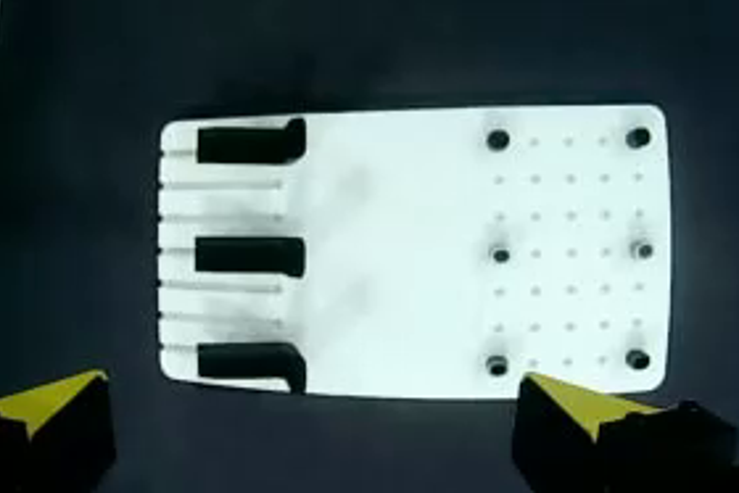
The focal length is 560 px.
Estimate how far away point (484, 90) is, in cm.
30.2
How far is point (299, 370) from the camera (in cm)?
27.0
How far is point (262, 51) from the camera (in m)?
0.33
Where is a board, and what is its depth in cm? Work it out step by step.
Pixel: (426, 249)
Edges: (414, 109), (414, 396)
Apparent size = 396 - 109 = 287 px
Physical size: about 15.9 cm
Distance from the camera = focal length * physical size / apparent size = 560 * 15.9 / 287 = 31.0 cm
